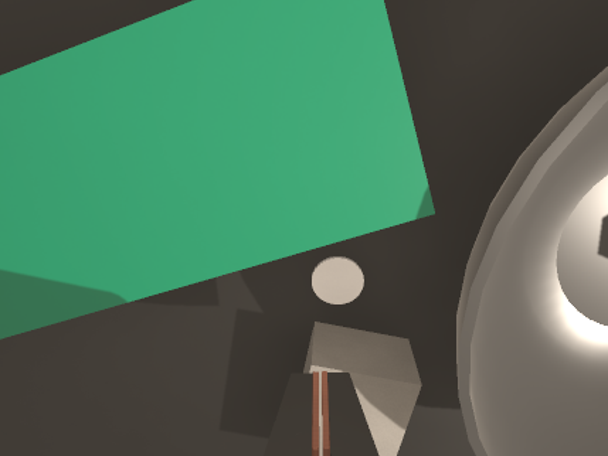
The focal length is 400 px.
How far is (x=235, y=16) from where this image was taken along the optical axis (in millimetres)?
89

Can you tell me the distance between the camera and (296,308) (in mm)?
175

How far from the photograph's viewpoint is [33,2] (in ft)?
0.46

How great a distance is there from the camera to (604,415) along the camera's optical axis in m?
0.16

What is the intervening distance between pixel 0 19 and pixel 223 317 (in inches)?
5.34

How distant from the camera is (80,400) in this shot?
0.20 meters

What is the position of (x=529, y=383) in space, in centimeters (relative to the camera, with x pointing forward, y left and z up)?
(15.3, -8.7, -6.0)

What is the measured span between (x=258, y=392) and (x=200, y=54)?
154mm

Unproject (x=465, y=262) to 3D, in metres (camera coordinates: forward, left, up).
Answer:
(0.162, -0.066, -0.014)

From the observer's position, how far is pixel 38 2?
0.14 meters

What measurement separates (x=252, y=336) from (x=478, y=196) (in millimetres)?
112

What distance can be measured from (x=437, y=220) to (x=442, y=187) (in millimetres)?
13

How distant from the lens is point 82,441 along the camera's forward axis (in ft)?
0.69

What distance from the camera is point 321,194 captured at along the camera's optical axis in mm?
102
